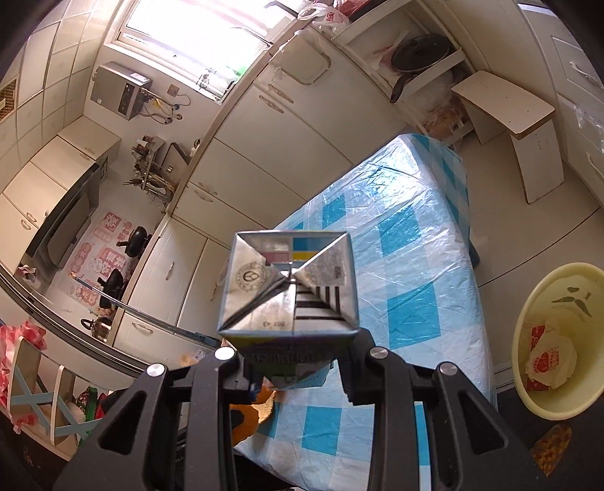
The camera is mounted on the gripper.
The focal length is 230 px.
Looking at the tabletop @ (415, 234) and the milk carton @ (288, 286), the one further back is the tabletop.
Checking the spot at (170, 101) against the spot at (278, 335), the one with less depth is the spot at (278, 335).
Comparing the spot at (131, 210) with the spot at (181, 388), the object at greater depth is the spot at (131, 210).
The distance between the lens and the spot at (201, 277) is 147.4 cm.
